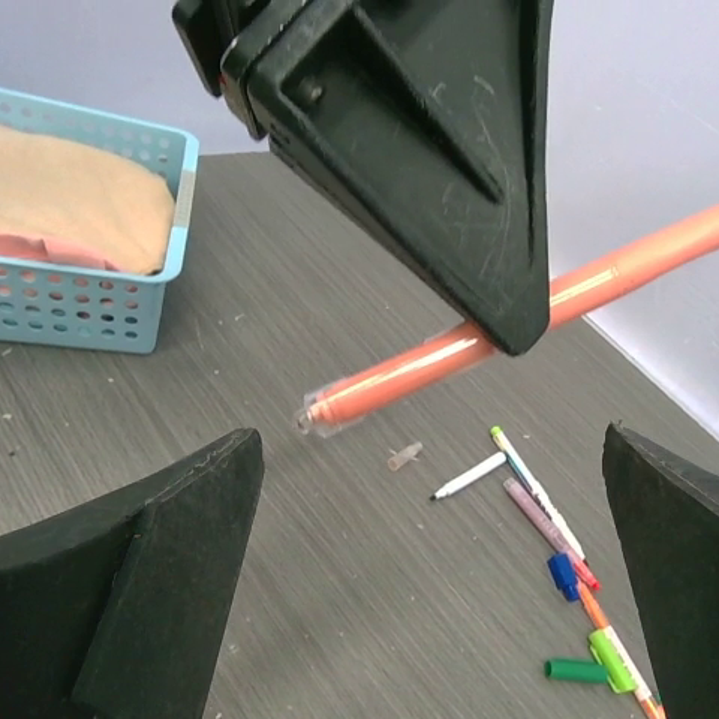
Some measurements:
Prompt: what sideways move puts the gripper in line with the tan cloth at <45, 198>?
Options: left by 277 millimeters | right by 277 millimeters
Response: left by 277 millimeters

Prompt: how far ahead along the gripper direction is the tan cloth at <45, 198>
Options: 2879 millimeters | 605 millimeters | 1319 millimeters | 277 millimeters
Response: 277 millimeters

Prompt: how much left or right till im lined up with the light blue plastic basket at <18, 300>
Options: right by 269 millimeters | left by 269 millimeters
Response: left by 269 millimeters

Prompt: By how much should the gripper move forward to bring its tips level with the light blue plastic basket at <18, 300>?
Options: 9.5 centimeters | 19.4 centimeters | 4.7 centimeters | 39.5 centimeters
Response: 19.4 centimeters

